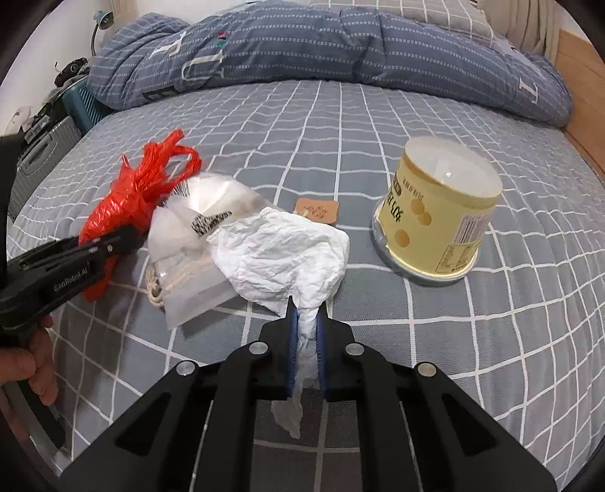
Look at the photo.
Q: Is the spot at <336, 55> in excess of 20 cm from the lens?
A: yes
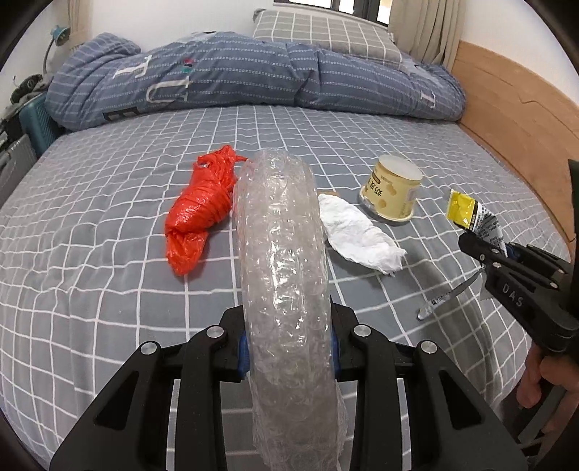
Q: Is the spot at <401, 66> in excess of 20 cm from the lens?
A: yes
